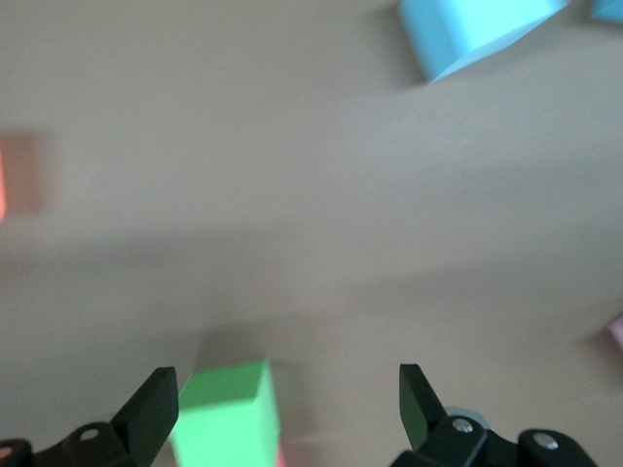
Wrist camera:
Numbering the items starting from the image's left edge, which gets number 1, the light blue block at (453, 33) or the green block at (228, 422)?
the green block
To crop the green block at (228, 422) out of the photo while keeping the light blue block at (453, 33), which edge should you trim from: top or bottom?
bottom
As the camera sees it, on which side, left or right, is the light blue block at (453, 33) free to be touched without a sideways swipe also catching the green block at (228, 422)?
right
